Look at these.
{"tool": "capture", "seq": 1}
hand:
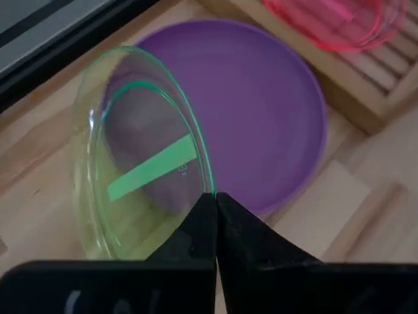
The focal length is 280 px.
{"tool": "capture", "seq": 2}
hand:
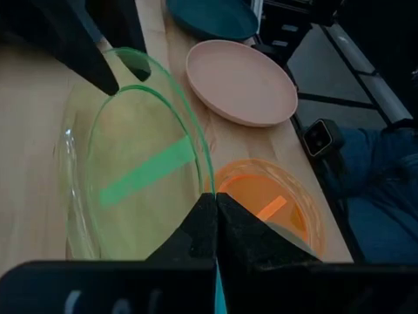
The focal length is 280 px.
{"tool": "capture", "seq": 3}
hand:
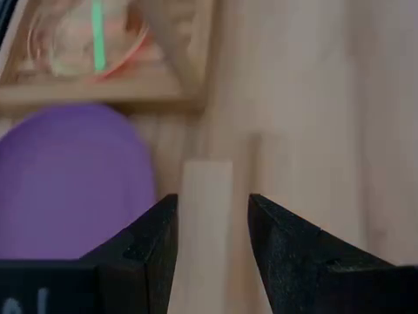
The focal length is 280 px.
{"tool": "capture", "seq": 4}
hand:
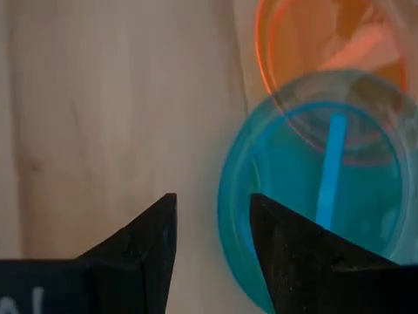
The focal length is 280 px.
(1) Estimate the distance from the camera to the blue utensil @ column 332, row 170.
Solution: I'd estimate 200 millimetres.
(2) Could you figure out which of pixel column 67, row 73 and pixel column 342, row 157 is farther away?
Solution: I think pixel column 342, row 157.
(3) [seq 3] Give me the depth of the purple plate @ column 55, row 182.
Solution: About 265 millimetres from the camera.
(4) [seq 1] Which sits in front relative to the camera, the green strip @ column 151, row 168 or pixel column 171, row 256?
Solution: pixel column 171, row 256
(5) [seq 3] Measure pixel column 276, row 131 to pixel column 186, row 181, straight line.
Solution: About 86 millimetres.
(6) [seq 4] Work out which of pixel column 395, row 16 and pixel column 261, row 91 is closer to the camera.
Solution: Pixel column 261, row 91, by the look of it.
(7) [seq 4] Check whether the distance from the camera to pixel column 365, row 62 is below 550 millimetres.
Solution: Yes.
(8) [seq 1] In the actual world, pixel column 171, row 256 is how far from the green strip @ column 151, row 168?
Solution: Roughly 94 millimetres.
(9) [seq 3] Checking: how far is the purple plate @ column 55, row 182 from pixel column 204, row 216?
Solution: I'd say 153 millimetres.
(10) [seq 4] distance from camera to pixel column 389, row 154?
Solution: Pixel column 389, row 154 sits about 222 millimetres away.
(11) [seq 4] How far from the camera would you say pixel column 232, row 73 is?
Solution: Looks like 195 millimetres.
